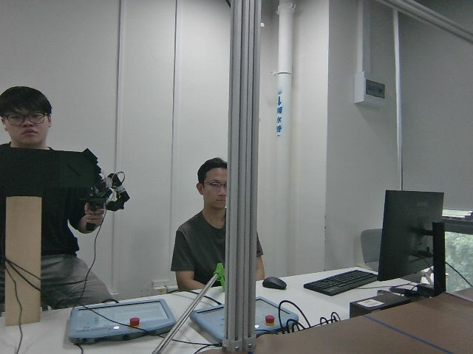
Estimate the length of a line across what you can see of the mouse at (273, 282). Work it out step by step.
Actual size ≈ 9.9 cm
Edge pixels: (263, 281), (286, 284)
Size in pixels = √((286 − 263)² + (284 − 281)²) = 23 px
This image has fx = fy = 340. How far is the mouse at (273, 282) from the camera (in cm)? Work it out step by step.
Distance = focal length × actual size ÷ size in pixels = 340 × 9.9 ÷ 23 = 146.3 cm
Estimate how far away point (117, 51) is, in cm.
245.3
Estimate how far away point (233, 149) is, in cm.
70.9
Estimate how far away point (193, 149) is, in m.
2.722
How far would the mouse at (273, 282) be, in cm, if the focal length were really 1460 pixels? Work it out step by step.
Distance = focal length × actual size ÷ size in pixels = 1460 × 9.9 ÷ 23 = 628.4 cm
